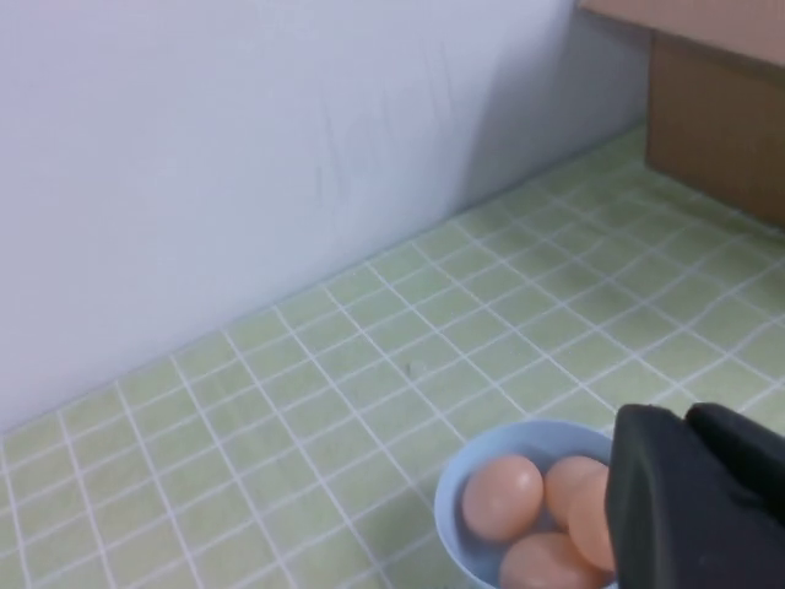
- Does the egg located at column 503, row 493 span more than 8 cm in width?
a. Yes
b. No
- b
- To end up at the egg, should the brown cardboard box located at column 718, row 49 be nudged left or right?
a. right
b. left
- b
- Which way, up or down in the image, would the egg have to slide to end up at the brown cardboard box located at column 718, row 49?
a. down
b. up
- b
